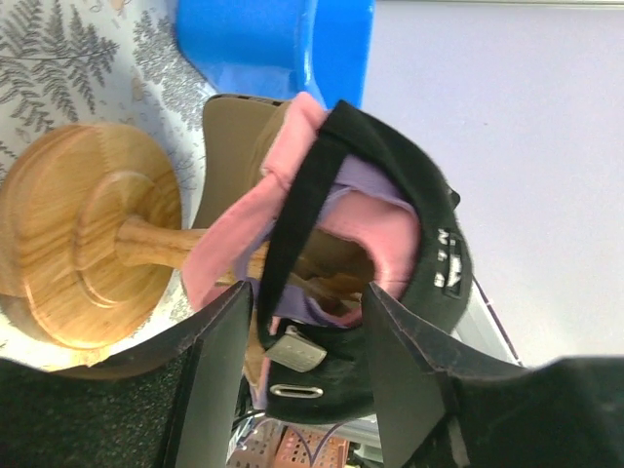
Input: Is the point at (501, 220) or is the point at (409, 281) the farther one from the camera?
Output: the point at (501, 220)
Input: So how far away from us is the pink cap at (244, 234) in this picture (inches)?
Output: 6.6 inches
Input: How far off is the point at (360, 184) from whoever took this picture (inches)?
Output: 6.6 inches
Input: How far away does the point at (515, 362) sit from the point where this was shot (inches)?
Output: 22.1 inches
